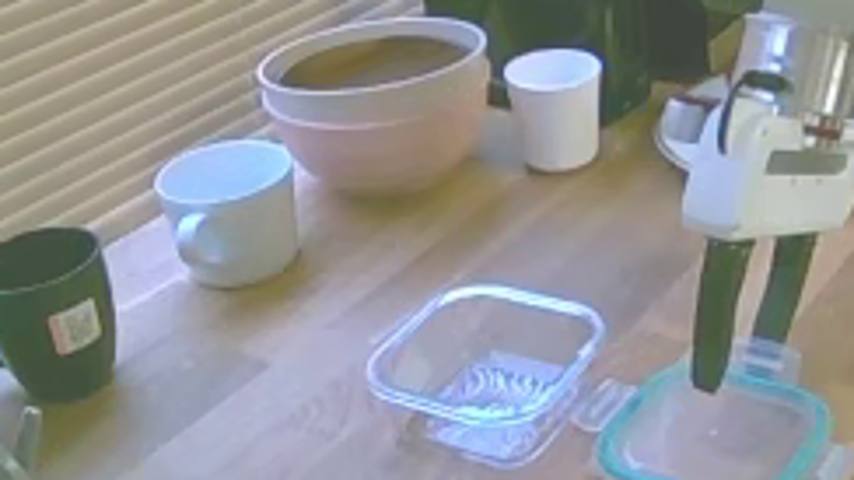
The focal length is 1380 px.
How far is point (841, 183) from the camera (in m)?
0.912
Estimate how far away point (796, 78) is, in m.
0.816
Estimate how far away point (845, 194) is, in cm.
92.2
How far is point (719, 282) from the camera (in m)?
0.822
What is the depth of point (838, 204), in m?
0.915
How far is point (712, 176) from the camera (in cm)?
77.9
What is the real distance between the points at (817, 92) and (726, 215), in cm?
10.0
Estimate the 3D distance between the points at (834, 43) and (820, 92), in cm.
3.0
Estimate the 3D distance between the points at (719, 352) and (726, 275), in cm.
4.9
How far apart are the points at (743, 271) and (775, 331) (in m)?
0.102
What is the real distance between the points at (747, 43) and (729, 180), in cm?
10.5
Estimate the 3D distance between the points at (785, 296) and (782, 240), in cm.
3.7
